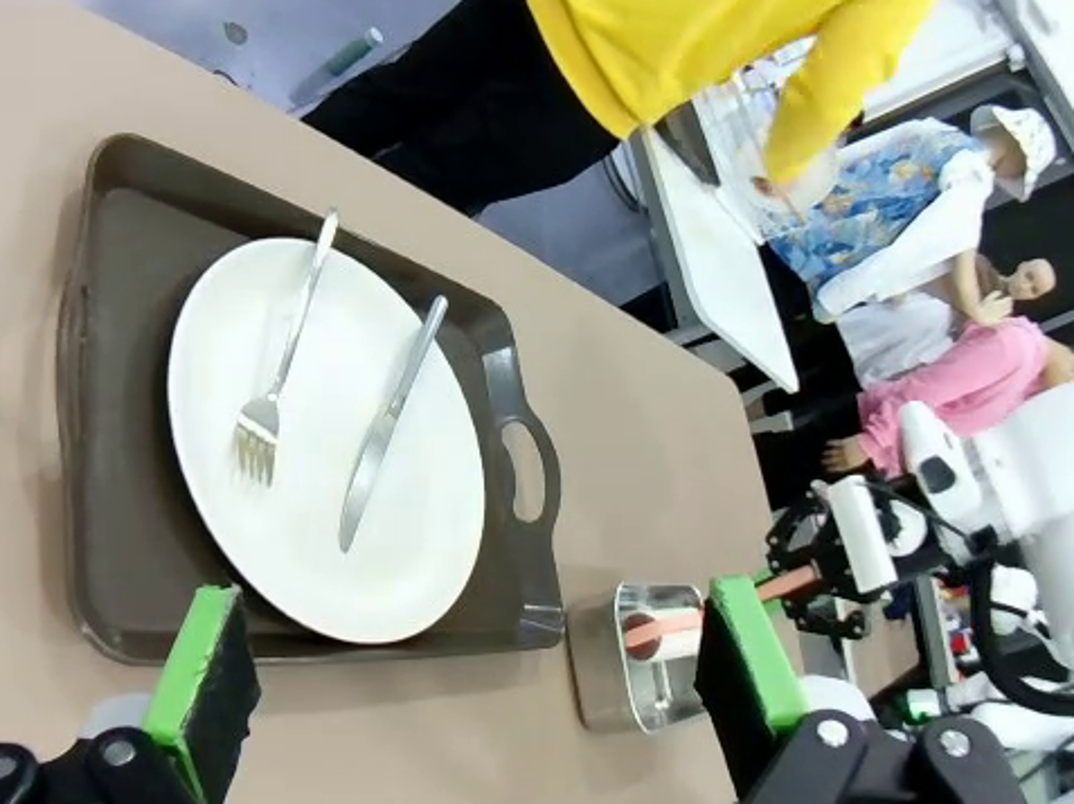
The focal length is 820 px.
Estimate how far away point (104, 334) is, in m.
0.40
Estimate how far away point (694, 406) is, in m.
1.07
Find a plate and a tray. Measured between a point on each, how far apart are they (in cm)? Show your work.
Plate: at (383, 591), depth ≈ 47.6 cm
Tray: at (163, 212), depth ≈ 45.6 cm
Difference across the image ≈ 26.0 cm
Depth difference = 47.6 − 45.6 = 2.0 cm
Total distance = √(difference across the image² + depth difference²) = √(26.0² + 2.0²) = 26.1 cm
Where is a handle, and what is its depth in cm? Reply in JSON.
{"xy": [327, 224], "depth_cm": 51.4}
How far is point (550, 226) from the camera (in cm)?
293.6
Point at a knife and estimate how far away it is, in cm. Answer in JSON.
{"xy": [379, 438], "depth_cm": 52.2}
